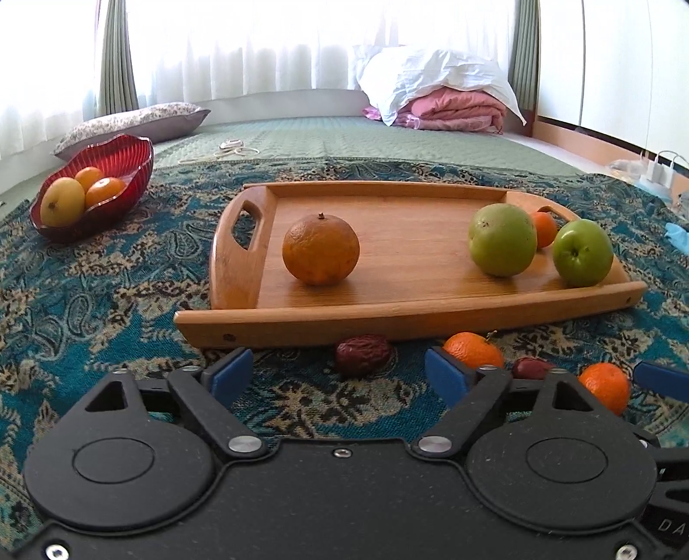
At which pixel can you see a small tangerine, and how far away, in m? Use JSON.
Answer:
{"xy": [544, 228], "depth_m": 0.271}

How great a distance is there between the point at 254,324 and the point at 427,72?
140.3 cm

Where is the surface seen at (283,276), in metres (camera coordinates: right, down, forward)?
(-0.045, -0.003, 0.237)

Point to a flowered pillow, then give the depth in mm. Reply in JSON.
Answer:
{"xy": [135, 122], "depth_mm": 957}

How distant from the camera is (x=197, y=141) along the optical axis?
93.9 cm

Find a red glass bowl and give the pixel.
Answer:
(137, 162)

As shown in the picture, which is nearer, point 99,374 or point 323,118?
point 99,374

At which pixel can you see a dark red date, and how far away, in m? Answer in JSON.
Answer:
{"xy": [363, 354], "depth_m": 0.164}

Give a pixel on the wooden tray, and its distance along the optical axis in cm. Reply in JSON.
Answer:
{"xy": [240, 276], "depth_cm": 21.1}

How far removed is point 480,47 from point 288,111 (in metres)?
1.148

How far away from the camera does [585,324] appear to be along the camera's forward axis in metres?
0.202

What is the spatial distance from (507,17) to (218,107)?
5.631 ft

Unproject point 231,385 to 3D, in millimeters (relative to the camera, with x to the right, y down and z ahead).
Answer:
(-41, 39, 109)

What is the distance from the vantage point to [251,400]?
0.494ft

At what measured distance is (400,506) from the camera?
0.045 m

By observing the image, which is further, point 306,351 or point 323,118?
point 323,118

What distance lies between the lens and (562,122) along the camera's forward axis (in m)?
1.226

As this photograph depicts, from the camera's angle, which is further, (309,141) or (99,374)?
(309,141)

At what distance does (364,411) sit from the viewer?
15.0 centimetres

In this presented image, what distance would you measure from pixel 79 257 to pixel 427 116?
1303 millimetres

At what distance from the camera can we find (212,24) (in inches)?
45.11

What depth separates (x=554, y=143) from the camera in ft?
4.261
